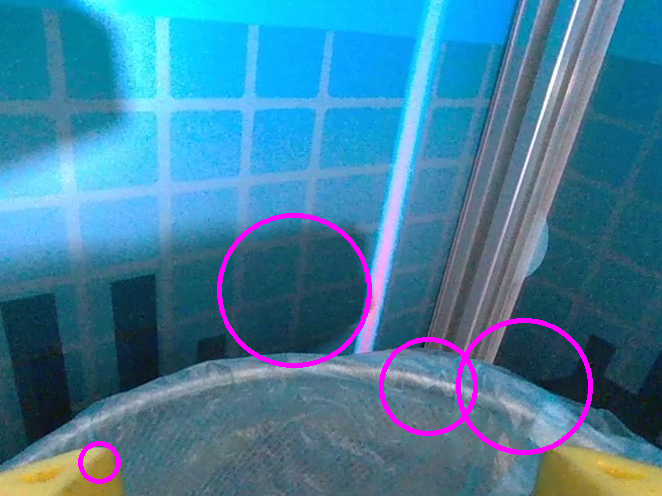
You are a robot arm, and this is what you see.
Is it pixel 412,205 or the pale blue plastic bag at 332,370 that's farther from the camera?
pixel 412,205

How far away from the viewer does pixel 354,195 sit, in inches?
11.4 inches

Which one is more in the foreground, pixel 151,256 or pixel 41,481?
pixel 41,481

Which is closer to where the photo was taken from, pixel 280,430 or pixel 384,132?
pixel 280,430

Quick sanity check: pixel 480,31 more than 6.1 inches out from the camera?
yes

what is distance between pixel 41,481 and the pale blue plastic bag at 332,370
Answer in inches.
6.0 inches

